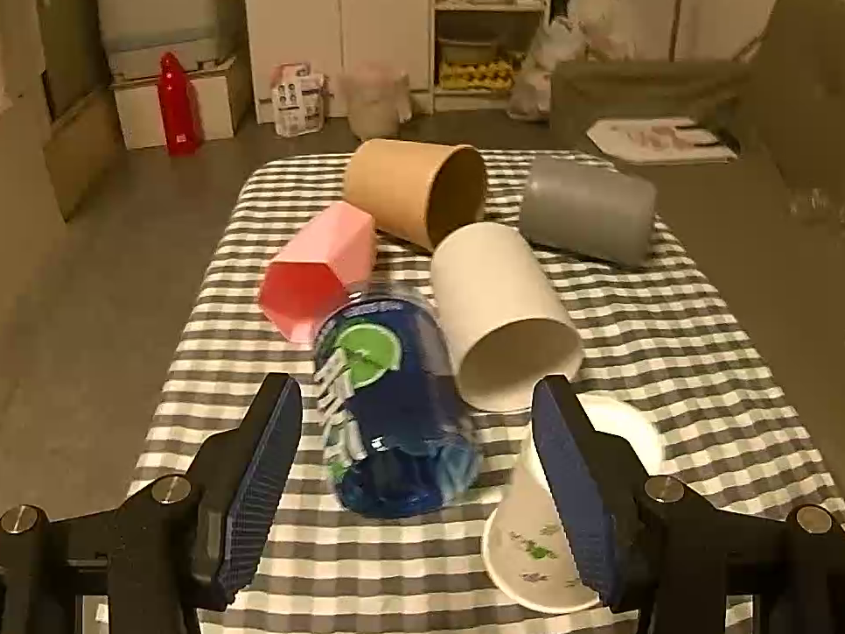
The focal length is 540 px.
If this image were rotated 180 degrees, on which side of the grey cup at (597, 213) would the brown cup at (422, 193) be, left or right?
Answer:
Right
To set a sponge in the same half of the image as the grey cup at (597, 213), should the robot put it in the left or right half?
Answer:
Right
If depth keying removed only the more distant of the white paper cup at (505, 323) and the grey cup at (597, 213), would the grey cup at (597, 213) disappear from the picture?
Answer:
Yes
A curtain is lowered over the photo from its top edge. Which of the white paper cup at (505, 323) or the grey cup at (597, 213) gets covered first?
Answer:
The grey cup
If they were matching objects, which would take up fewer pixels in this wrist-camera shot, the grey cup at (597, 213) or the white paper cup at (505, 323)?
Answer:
The grey cup
